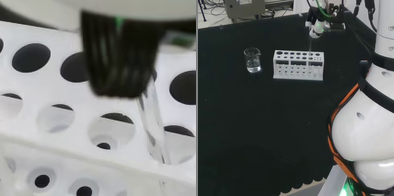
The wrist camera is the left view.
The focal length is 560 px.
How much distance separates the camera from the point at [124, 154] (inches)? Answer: ~10.0 in.
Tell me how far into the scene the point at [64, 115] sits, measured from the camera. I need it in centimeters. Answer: ~28.3 cm.
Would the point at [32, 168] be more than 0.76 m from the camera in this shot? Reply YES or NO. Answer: NO.
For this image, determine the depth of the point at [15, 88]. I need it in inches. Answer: ~11.2 in.
